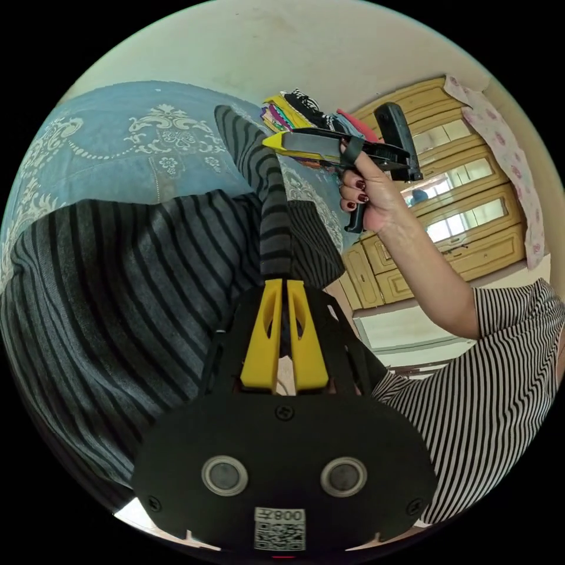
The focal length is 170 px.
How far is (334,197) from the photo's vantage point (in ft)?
4.40

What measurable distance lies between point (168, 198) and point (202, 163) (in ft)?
0.73

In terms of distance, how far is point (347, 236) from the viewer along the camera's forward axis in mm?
1207

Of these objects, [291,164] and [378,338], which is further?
[378,338]

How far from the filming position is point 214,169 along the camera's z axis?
487 millimetres

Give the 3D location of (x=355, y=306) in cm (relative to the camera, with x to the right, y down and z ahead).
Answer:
(132.4, 36.3, 295.2)

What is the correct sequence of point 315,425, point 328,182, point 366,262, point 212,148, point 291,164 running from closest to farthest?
point 315,425, point 212,148, point 291,164, point 328,182, point 366,262

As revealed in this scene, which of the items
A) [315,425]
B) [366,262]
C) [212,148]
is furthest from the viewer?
[366,262]

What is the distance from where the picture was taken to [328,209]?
3.657 ft

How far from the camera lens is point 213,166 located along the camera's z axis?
48.9 cm

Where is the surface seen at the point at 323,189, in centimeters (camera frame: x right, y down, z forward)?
(30.6, -79.3, 118.7)

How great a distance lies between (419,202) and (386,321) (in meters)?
2.00

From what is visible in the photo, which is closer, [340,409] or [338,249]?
[340,409]

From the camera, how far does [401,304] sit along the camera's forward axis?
241.4cm

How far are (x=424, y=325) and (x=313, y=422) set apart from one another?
11.010 ft

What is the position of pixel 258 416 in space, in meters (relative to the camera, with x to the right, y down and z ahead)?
(-0.009, 0.044, 0.046)

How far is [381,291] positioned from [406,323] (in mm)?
761

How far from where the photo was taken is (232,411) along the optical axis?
0.05m

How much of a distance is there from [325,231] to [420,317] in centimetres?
261.2

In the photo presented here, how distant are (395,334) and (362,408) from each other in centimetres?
340.0

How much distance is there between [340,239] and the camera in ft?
3.54

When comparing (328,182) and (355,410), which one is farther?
(328,182)

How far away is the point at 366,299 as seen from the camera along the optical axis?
109.23 inches
